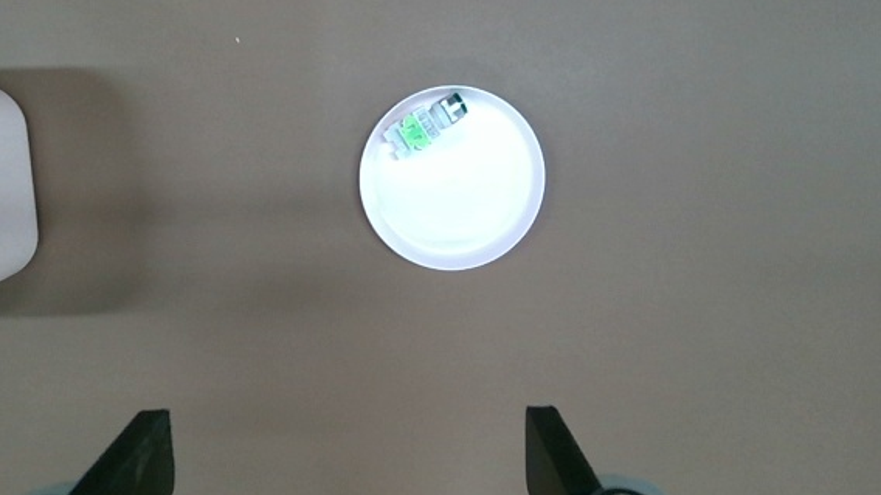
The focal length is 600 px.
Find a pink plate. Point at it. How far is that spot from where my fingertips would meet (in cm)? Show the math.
Where the fingertips would meet: at (348, 419), depth ≈ 16.4 cm
Pink plate: at (480, 222), depth ≈ 61.6 cm
Forward = object depth - fingertip depth = 61.6 - 16.4 = 45.2 cm
Right of the fingertips ≈ 10.5 cm
Down from the fingertips ≈ -3.8 cm
Distance = √(forward² + right² + down²) = √(45.2² + 10.5² + (-3.8)²) = 46.6 cm
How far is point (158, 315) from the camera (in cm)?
63.6
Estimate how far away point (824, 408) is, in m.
0.643
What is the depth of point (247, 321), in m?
0.636
